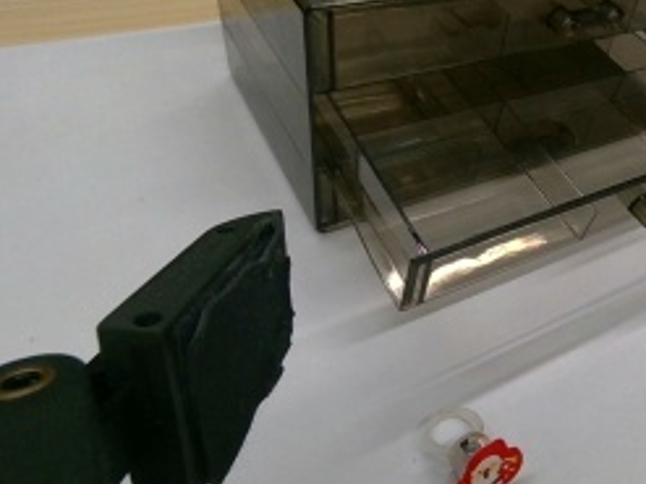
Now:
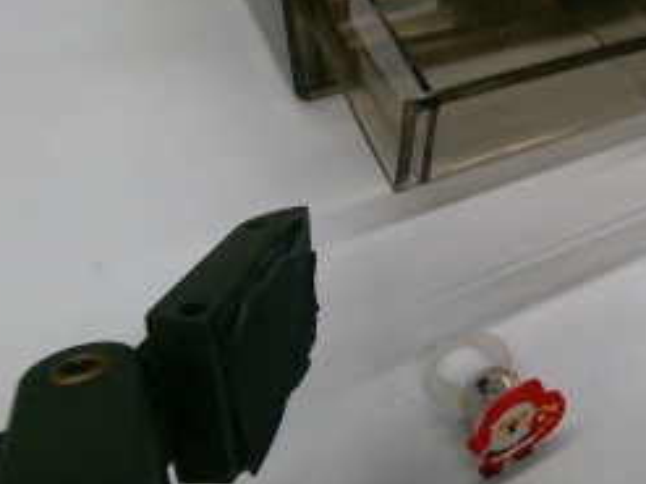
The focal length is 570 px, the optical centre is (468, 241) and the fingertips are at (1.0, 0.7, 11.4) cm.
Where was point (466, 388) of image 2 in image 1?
[453, 448]
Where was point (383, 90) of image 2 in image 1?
[381, 225]
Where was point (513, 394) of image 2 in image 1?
[486, 449]
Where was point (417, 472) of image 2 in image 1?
out of view
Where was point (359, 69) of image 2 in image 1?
[364, 210]
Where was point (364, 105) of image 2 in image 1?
[369, 235]
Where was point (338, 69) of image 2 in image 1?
[348, 208]
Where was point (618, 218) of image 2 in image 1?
[560, 317]
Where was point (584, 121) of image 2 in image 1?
[531, 251]
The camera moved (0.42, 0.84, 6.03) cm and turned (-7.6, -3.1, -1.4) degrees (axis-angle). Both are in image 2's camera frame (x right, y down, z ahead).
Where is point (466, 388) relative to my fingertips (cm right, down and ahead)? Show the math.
In image 1: (453, 448)
Lens distortion: small
With the camera's turn undone = (453, 448) rotated by (7.6, 3.1, 1.4) degrees = (480, 366)
Disparity in y = 366 - 388 = -22 px
Pixels from centre = 366 - 241 = 125 px
Depth = (focal length * move down - pixels from centre * move ahead) / disparity = (570 * 0.84 - 125 * 6.03) / (-22) = (478.8 - 753.75) / (-22) = -274.95 / (-22) = 12.5 cm
Right of the camera = (x - centre x) * depth / focal length = (466 - 468) * 12.5 / 570 = 0.0 cm
Down from the camera = (y - centre y) * depth / focal length = (388 - 241) * 12.5 / 570 = 3.2 cm
From the fingertips = (right, down, depth) - fingertips = (0.0, 3.2, 12.5) - (1.0, 0.7, 11.4) = (-1.0, 2.5, 1.1) cm
Between the fingers? no
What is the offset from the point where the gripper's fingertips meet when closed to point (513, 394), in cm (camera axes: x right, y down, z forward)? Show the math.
In image 1: (486, 449)
Lens distortion: small
With the camera's turn undone = (486, 449) rotated by (7.6, 3.1, 1.4) degrees = (512, 368)
Disparity in y = 368 - 394 = -26 px
Pixels from centre = 368 - 241 = 127 px
Depth = (focal length * move down - pixels from centre * move ahead) / disparity = (570 * 0.84 - 127 * 6.03) / (-26) = (478.8 - 765.81) / (-26) = -287.01 / (-26) = 11.0 cm
Right of the camera = (x - centre x) * depth / focal length = (513 - 468) * 11.0 / 570 = 0.9 cm
Down from the camera = (y - centre y) * depth / focal length = (394 - 241) * 11.0 / 570 = 3.0 cm
From the fingertips = (right, down, depth) - fingertips = (0.9, 3.0, 11.0) - (1.0, 0.7, 11.4) = (-0.1, 2.3, -0.4) cm
Between the fingers? no
